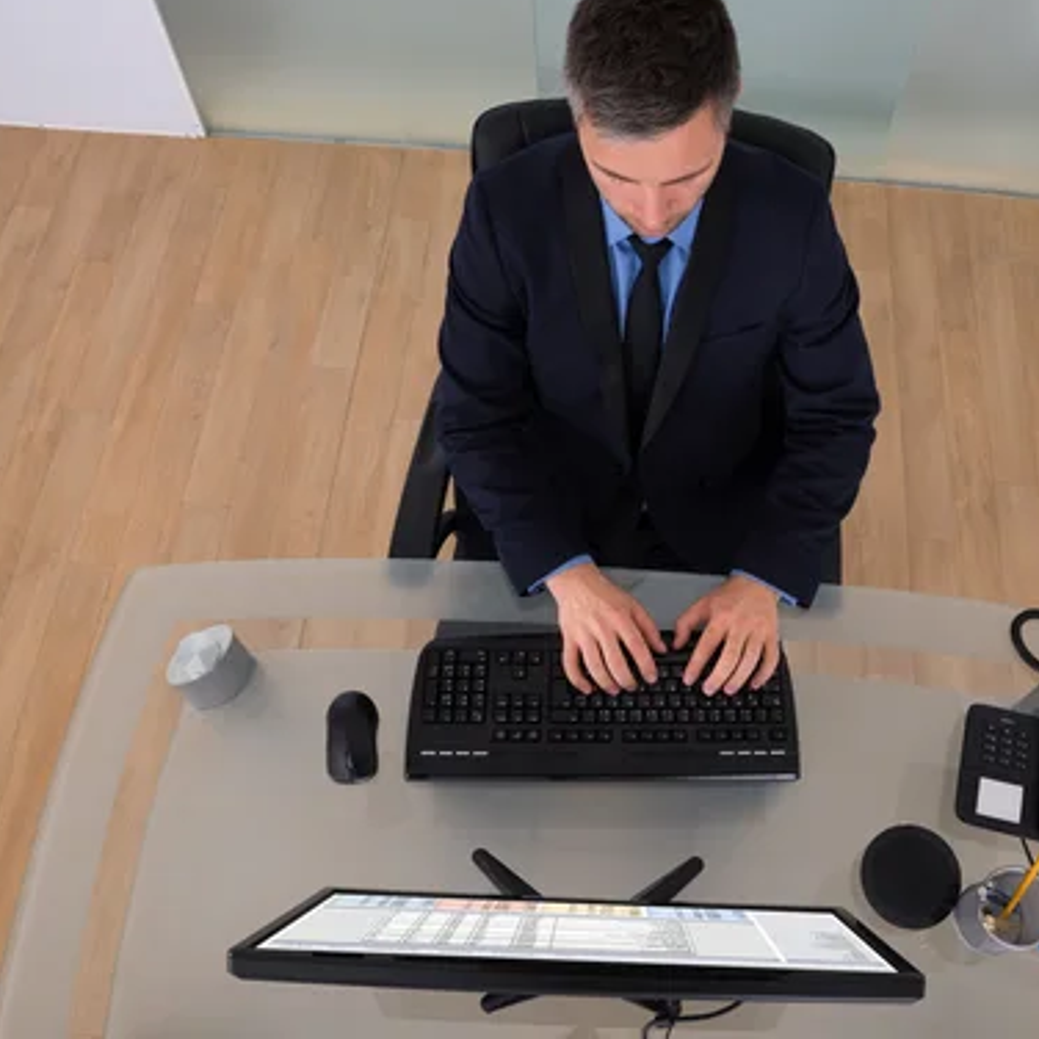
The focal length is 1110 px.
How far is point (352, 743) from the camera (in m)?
1.254
